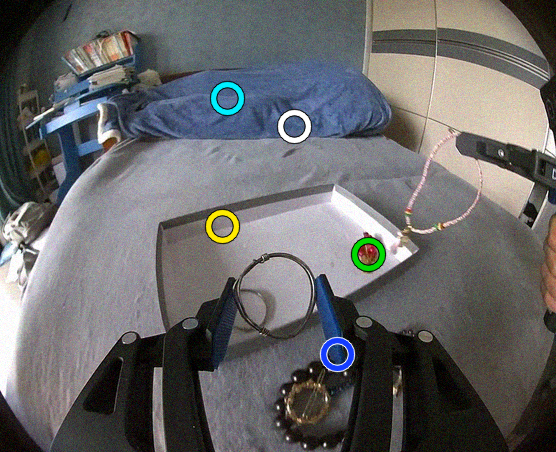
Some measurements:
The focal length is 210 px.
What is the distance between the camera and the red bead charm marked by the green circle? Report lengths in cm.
26.5
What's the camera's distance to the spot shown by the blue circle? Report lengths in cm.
6.9
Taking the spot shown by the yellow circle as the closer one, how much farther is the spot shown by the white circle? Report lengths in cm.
54.3
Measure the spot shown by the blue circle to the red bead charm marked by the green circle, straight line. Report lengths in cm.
21.9
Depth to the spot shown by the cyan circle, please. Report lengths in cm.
78.6
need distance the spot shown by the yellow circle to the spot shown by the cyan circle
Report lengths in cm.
75.4
